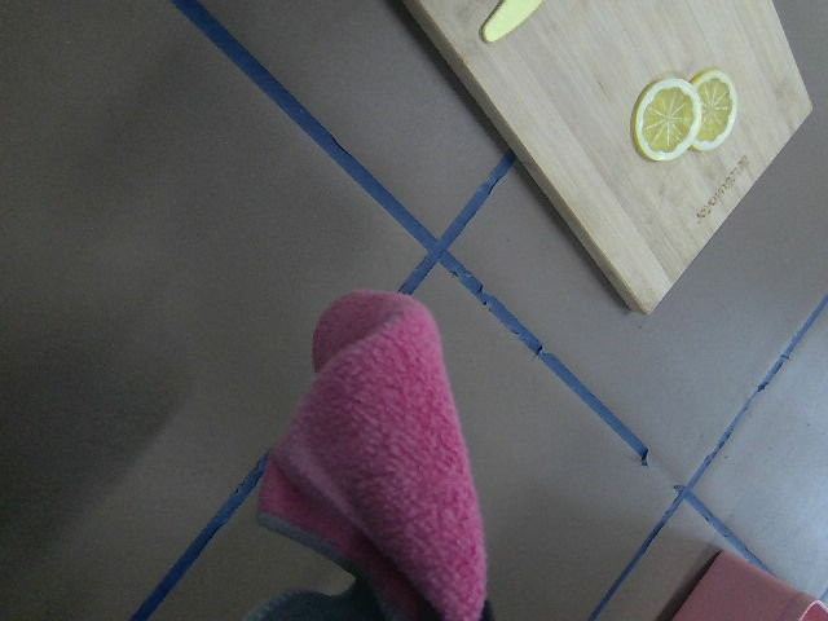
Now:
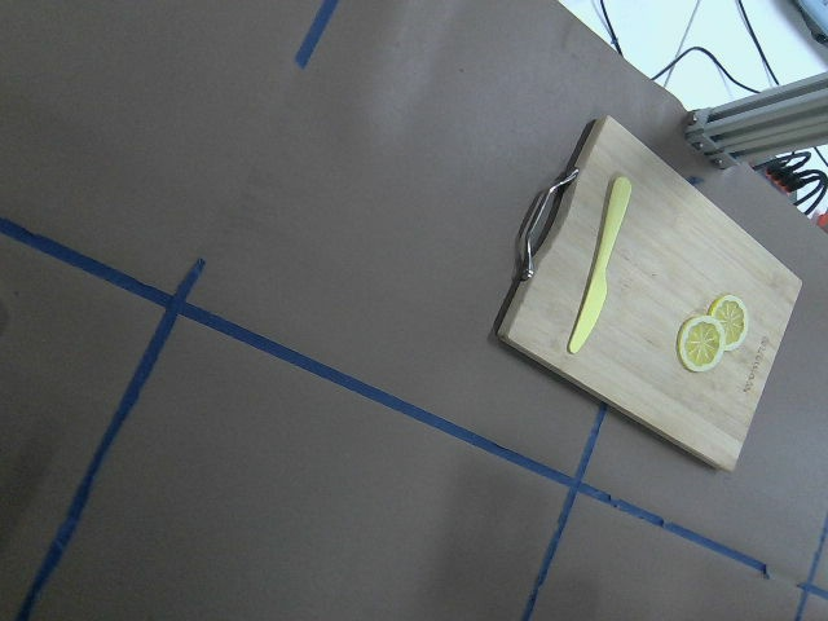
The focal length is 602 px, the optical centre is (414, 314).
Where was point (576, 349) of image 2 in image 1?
[492, 38]
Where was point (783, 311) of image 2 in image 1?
[778, 133]
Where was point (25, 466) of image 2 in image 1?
out of view
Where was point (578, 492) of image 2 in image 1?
[439, 263]
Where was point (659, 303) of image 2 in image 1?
[629, 33]
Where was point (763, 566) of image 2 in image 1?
[645, 450]
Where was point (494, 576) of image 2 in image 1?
[283, 332]
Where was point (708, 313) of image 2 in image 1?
[689, 82]
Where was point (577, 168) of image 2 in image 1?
out of view
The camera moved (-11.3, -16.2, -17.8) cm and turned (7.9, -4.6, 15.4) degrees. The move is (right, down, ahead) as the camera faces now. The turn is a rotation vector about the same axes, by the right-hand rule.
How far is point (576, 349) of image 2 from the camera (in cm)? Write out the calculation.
Same point in image 1: (492, 38)
Lens distortion: small
Corrected for the turn = (492, 38) rotated by (-7.9, 4.6, -15.4) degrees = (473, 114)
Shift in y = 114 - 349 = -235 px
Pixels from centre = 114 - 314 = -200 px
Depth = (focal length · move down - pixels from centre · move ahead) / shift = (602 · (-16.2) - (-200) · (-17.8)) / (-235) = (-9752.4 - 3560) / (-235) = -13312.4 / (-235) = 56.6 cm
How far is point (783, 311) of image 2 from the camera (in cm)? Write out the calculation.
Same point in image 1: (778, 133)
Lens distortion: small
Corrected for the turn = (778, 133) rotated by (-7.9, 4.6, -15.4) degrees = (777, 117)
Shift in y = 117 - 311 = -194 px
Pixels from centre = 117 - 314 = -197 px
Depth = (focal length · move down - pixels from centre · move ahead) / shift = (602 · (-16.2) - (-197) · (-17.8)) / (-194) = (-9752.4 - 3506.6) / (-194) = -13259 / (-194) = 68.3 cm
